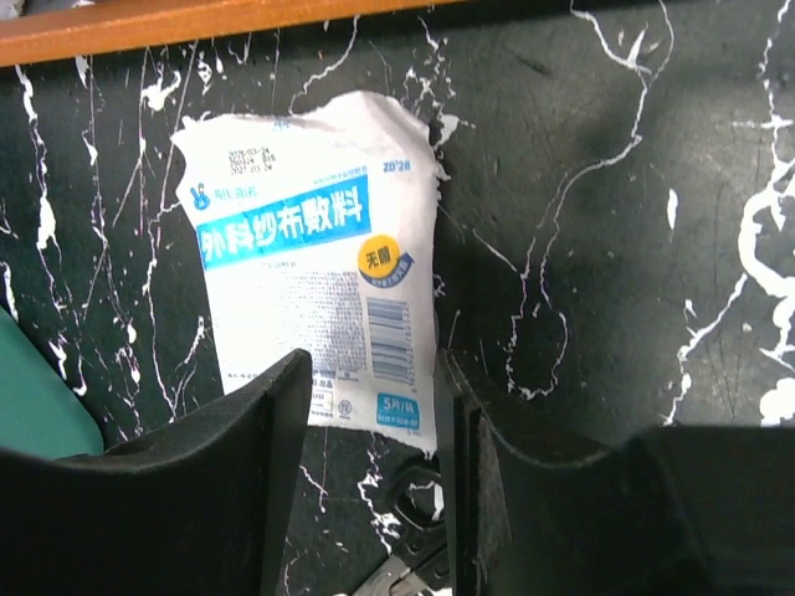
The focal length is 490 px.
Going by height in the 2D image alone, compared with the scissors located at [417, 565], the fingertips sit higher.
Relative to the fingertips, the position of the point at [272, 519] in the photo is lower.
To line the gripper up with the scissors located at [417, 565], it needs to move 0.6 in right.
